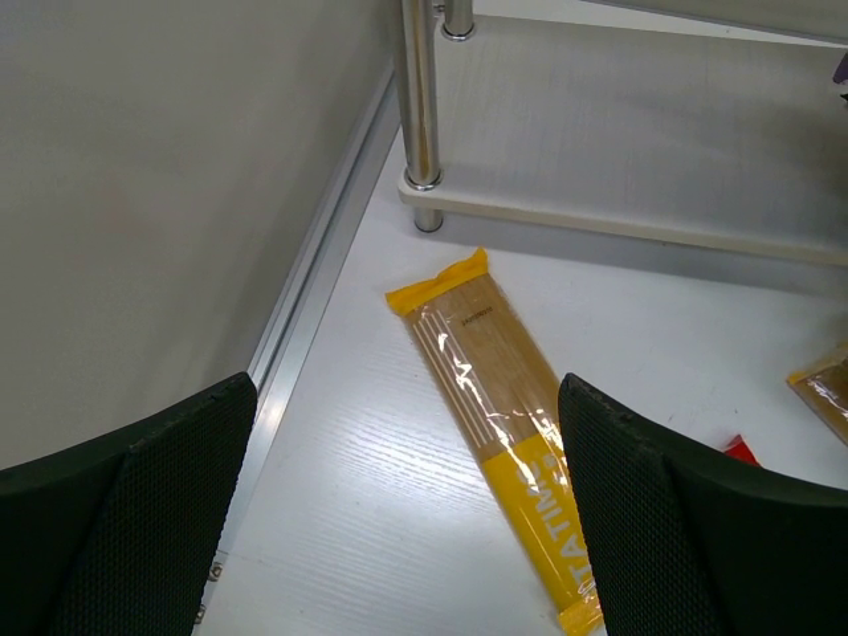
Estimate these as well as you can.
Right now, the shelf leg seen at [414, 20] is 21.0 cm from the gripper tips.
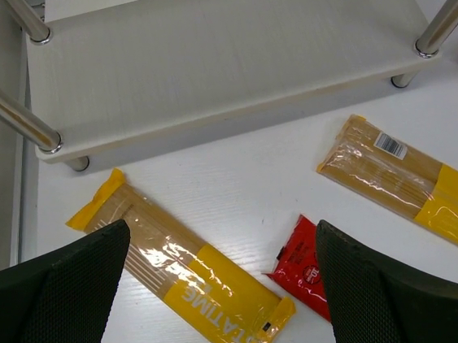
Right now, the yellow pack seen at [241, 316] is 23.3 cm from the gripper tips.
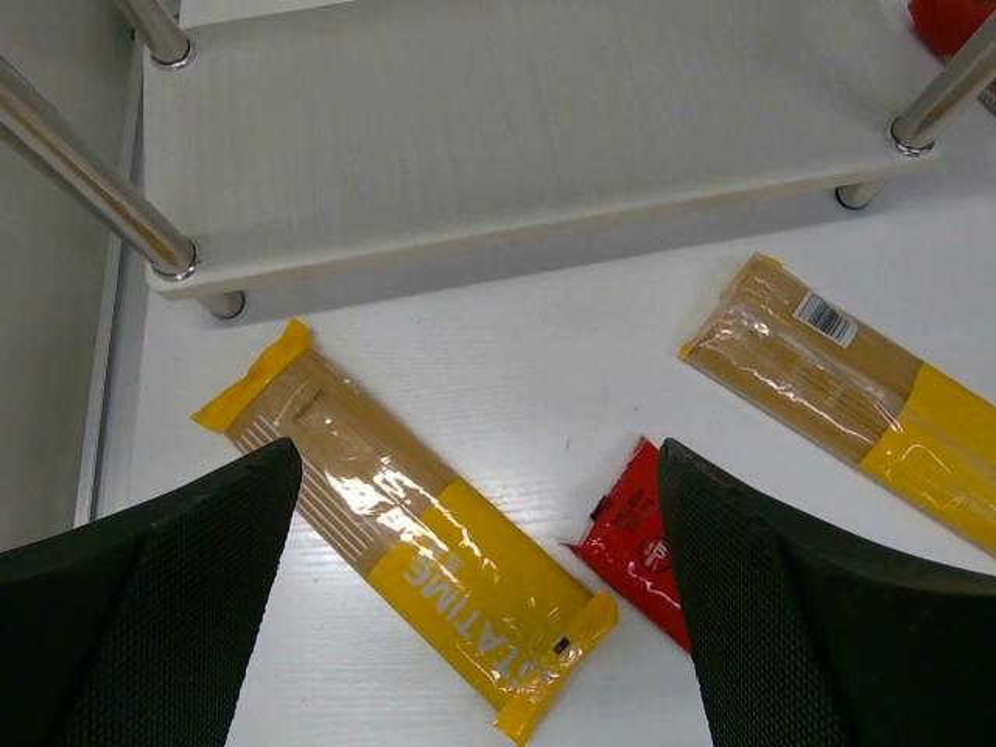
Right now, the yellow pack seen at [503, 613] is 23.1 cm from the gripper tips.
